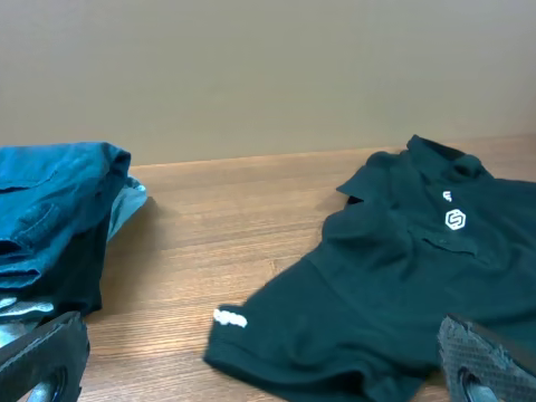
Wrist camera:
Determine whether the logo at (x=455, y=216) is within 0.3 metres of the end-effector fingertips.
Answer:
No
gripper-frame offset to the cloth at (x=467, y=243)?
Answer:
Right by 0.214 metres, down by 0.135 metres and forward by 0.253 metres
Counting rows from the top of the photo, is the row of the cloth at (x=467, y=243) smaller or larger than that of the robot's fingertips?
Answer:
Smaller
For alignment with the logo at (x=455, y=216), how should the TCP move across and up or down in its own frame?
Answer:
Right by 0.220 metres and down by 0.127 metres
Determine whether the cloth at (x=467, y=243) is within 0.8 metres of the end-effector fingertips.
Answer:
Yes
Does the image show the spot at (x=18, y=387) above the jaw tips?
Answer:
No
